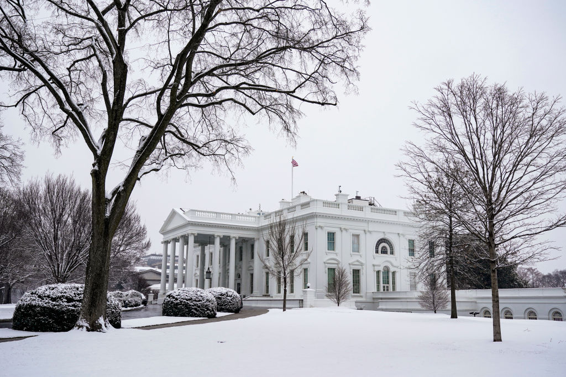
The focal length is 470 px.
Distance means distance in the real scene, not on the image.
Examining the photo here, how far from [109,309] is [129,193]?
13.4 ft

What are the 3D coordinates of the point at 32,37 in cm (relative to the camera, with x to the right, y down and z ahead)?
(-732, -441, 1374)

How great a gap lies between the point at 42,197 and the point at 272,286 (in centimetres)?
2498

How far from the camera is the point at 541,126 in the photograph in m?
13.2

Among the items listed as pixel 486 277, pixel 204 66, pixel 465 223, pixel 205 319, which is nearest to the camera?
pixel 465 223

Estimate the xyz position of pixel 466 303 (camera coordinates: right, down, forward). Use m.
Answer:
(14.15, 8.88, 36.34)

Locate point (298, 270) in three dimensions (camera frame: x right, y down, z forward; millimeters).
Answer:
(1527, 7927, 45594)

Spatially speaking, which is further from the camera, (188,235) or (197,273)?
(197,273)

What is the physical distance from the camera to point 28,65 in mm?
12391

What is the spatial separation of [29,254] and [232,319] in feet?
64.9

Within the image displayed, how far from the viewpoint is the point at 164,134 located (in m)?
16.3

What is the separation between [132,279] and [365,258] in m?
36.2

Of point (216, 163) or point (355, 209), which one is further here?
point (355, 209)

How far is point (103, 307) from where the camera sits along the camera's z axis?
12.3 metres

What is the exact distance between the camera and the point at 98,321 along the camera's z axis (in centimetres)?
1210

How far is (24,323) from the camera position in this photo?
14000 millimetres

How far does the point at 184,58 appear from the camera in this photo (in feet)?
41.8

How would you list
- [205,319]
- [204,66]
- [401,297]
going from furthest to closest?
[401,297] > [205,319] > [204,66]

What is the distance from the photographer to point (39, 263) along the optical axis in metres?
33.2

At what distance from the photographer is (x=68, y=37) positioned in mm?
14391

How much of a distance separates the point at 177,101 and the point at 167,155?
2.85 meters

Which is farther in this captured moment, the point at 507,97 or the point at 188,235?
the point at 188,235

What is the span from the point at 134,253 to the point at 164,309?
1782 cm
